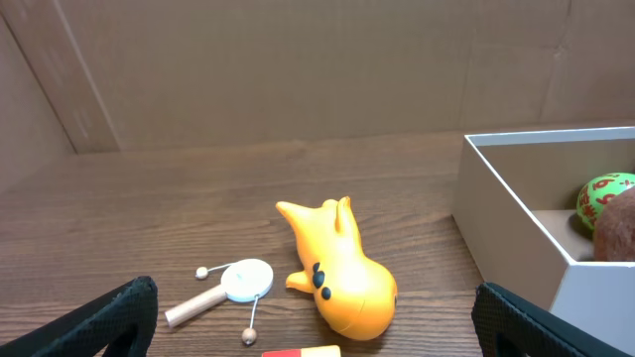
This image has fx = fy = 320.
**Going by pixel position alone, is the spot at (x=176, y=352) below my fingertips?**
Yes.

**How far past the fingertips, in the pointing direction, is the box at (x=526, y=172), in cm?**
Looks like 24.6 cm.

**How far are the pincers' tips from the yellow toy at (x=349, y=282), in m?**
Approximately 0.149 m.

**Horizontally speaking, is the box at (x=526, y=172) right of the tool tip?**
Yes.

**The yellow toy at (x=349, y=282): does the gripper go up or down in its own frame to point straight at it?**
It's down.

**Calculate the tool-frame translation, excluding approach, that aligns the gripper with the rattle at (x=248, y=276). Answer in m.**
Shift 0.068 m to the left and 0.151 m down.

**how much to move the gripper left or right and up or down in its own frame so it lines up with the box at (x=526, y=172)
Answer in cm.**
In the gripper frame, pointing the fingers straight at the box at (x=526, y=172) calls for a shift of 22.6 cm to the right and 7.3 cm down.

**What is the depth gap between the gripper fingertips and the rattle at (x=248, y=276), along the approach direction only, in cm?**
17.0 cm or so.

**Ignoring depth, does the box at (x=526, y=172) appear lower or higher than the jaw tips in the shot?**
The box at (x=526, y=172) is higher in the shot.

